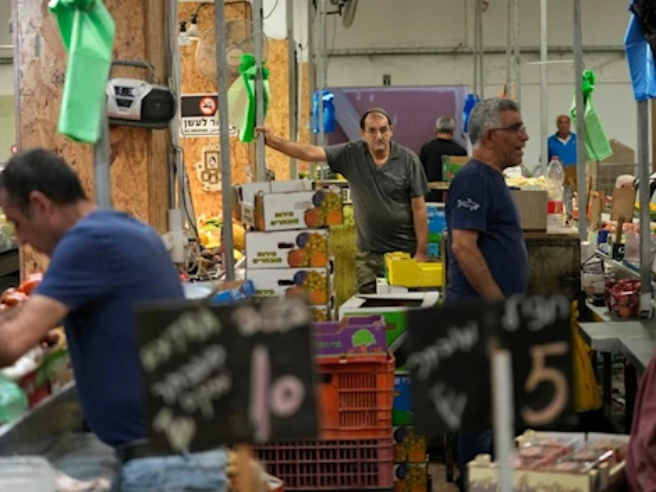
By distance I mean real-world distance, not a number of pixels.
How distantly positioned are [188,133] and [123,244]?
782cm

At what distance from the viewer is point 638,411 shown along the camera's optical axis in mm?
4104

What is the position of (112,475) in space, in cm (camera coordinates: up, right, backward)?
(-65, -61, -347)

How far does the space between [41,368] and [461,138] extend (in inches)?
499

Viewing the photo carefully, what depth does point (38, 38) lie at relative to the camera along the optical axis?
636cm

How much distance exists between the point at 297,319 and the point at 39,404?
1.42 m

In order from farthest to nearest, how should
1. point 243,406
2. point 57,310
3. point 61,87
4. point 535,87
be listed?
point 535,87 > point 61,87 > point 57,310 > point 243,406

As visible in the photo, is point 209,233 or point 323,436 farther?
point 209,233

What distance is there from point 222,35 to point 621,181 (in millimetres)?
5869

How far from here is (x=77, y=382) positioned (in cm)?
350

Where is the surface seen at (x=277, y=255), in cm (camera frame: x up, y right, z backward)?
(-6, -29, -701)

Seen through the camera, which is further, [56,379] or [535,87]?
[535,87]

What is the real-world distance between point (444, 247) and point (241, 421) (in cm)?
434

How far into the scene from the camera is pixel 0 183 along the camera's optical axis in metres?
3.48

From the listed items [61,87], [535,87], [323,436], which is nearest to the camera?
[323,436]

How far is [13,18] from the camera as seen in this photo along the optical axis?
643cm

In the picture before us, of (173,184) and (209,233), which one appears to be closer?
(173,184)

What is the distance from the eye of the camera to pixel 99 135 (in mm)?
4314

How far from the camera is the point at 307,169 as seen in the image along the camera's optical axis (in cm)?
1901

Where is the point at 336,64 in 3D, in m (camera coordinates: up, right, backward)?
(3.64, 0.17, -24.46)

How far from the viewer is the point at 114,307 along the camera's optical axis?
11.1 ft

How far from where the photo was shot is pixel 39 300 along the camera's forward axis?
329cm

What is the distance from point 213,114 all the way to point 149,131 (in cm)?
478
